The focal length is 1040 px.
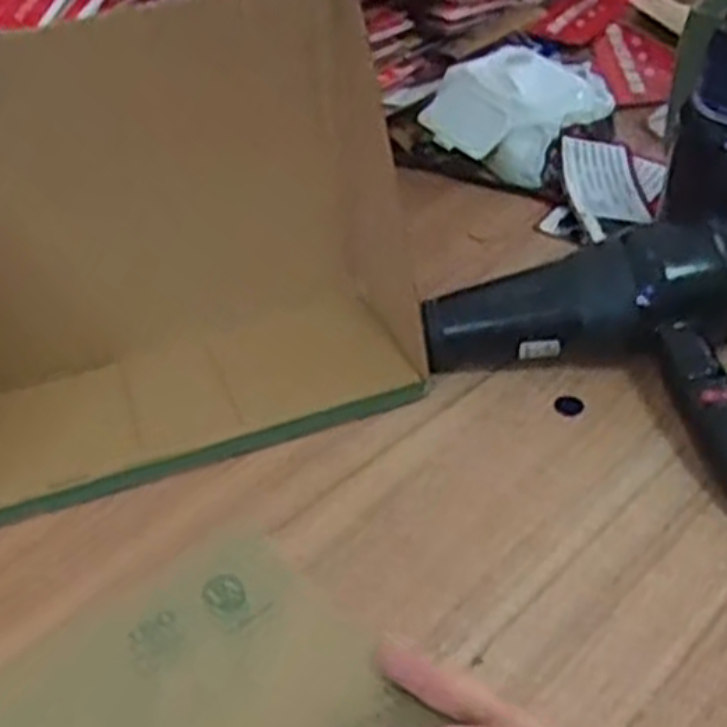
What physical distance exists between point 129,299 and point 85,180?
0.281ft

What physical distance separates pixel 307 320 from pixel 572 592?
0.28 m

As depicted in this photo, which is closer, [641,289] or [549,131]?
[641,289]

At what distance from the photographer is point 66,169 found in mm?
645

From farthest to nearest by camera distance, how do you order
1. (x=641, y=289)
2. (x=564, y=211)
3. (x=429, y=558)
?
(x=564, y=211) → (x=641, y=289) → (x=429, y=558)

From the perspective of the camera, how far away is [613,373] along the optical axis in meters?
0.71

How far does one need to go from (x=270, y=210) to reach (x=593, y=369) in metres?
0.24

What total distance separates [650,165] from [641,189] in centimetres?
3.3

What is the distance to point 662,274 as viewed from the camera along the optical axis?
2.232 ft

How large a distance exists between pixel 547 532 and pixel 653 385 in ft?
0.47

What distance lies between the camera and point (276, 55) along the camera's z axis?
25.70 inches

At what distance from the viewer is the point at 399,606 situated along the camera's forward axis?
0.58m

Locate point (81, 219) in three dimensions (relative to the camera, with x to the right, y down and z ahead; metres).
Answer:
(-0.181, -0.092, 0.663)

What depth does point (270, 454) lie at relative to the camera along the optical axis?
0.67m

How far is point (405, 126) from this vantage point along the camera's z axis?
93.7cm

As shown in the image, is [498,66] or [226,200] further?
[498,66]

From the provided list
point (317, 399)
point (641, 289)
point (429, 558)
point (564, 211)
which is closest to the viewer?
point (429, 558)

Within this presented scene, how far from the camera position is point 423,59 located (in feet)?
3.25

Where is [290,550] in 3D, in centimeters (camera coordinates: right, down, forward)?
(-4.4, 11.2, 61.5)

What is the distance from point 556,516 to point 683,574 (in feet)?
0.26

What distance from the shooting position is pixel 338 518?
2.082ft

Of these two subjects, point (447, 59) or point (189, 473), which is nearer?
point (189, 473)

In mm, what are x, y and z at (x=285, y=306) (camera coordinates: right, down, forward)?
(-56, -40, 735)
